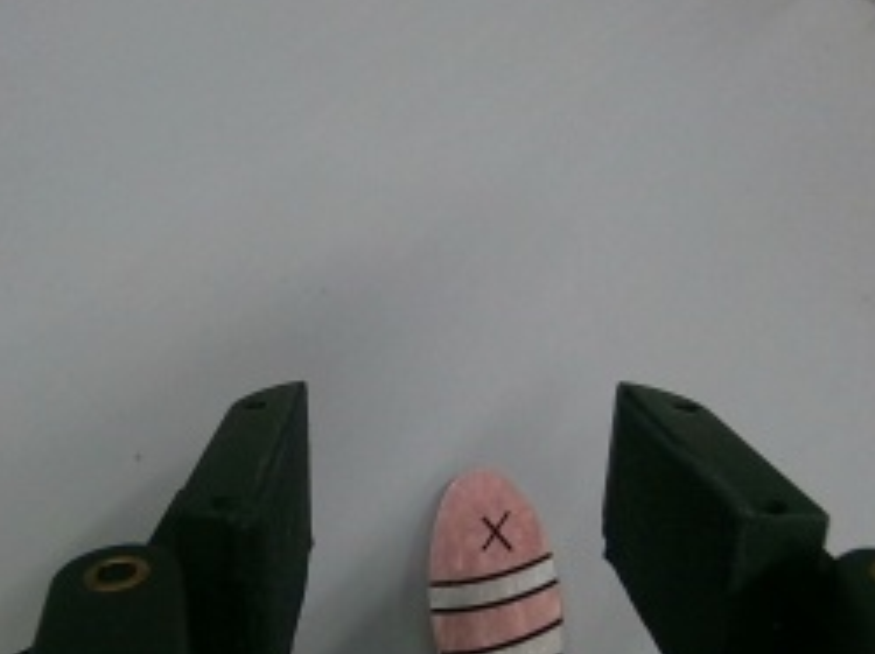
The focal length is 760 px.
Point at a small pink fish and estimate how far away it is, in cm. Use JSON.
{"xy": [495, 596], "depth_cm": 13.9}
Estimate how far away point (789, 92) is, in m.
0.21
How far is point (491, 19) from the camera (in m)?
0.21
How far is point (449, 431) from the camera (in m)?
0.15
